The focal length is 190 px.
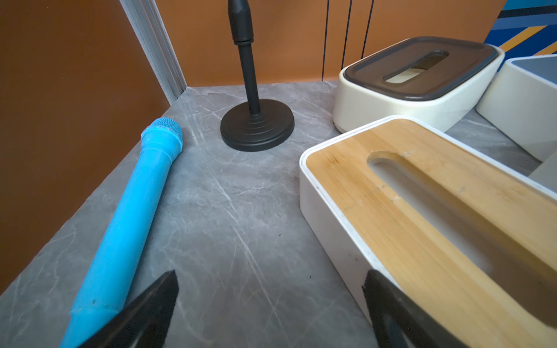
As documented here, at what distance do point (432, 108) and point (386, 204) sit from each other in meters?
0.12

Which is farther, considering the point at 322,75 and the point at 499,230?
the point at 322,75

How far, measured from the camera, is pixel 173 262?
0.596ft

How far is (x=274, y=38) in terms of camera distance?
38.1 cm

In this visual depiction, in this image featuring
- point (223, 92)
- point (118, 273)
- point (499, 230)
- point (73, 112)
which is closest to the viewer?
point (499, 230)

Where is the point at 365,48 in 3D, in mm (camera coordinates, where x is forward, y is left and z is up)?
(376, -179, 222)

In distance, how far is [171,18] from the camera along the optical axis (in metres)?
0.38

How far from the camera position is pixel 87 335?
5.09 inches

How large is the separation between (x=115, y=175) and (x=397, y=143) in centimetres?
34.7

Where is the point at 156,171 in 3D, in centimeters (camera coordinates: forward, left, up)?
(22.3, 13.2, -0.1)

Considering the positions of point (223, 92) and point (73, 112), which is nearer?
point (73, 112)

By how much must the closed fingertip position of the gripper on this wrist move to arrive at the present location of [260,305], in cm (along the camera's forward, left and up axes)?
(5.6, 1.0, -4.7)

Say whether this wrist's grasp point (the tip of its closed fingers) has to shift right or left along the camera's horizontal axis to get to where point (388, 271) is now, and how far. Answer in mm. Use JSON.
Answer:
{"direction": "right", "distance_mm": 63}

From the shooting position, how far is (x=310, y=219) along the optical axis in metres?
0.18

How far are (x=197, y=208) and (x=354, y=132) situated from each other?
0.599 feet

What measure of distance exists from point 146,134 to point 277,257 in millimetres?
213

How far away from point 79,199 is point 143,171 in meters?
0.12

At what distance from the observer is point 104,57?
0.30 metres

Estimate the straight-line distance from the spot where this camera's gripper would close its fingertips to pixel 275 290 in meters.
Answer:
0.07

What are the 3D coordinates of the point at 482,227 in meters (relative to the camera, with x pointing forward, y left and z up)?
(0.123, -0.132, -0.034)

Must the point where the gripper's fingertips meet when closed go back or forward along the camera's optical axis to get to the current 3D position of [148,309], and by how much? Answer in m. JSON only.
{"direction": "back", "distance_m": 0.023}

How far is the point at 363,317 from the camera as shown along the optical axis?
0.14m

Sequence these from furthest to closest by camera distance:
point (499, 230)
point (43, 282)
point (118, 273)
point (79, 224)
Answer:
point (79, 224) → point (43, 282) → point (118, 273) → point (499, 230)

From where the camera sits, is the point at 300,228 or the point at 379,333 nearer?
the point at 379,333

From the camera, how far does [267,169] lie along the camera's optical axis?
0.25 m

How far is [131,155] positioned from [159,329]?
0.29 m

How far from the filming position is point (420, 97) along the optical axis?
7.66 inches
